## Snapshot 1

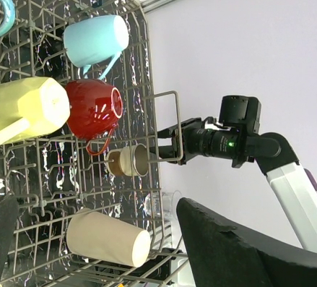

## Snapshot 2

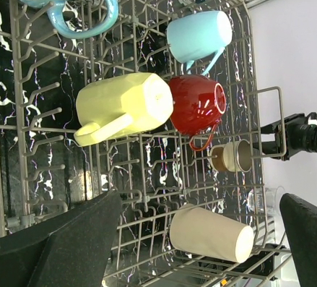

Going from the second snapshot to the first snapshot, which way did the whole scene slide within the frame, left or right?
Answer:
left
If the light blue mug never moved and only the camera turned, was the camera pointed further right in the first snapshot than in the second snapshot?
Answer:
yes
